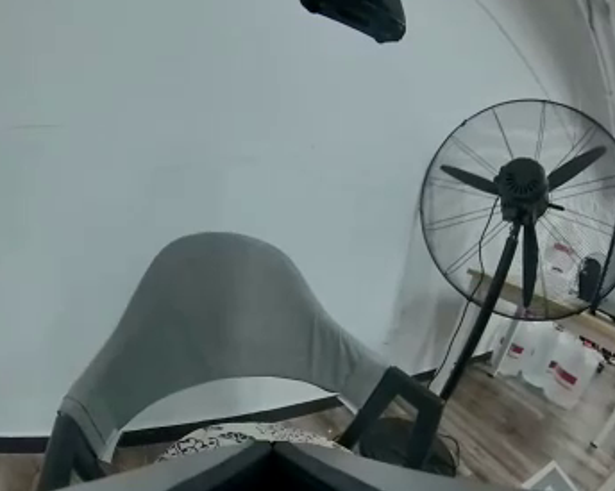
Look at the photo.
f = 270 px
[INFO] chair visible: Yes.
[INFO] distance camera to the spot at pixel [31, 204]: 488 millimeters.
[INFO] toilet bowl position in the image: Not in this picture.
